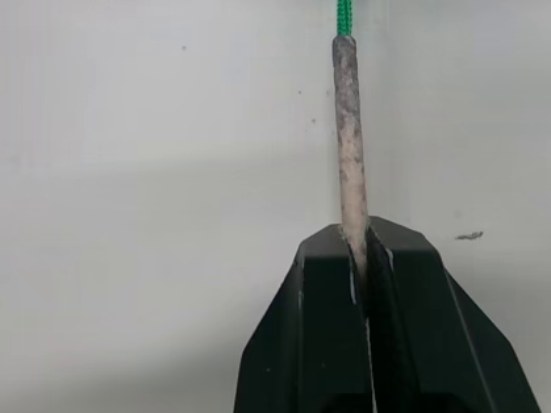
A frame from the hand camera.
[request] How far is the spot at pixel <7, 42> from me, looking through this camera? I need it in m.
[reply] 0.125 m.
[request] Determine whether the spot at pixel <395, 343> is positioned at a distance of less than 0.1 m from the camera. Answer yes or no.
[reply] Yes.
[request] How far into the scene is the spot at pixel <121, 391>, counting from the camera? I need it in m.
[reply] 0.099 m.
